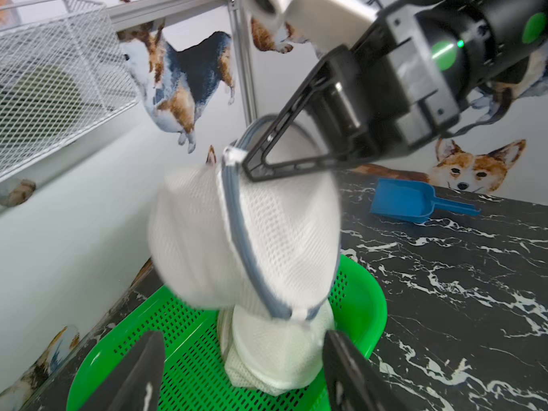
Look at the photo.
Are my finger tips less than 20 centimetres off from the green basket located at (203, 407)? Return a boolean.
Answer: False
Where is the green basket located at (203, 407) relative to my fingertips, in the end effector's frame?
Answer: 5.6 centimetres left / 32.5 centimetres down / 14.2 centimetres forward
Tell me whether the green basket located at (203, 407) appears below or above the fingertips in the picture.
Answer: Below
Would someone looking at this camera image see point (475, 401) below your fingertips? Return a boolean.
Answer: True
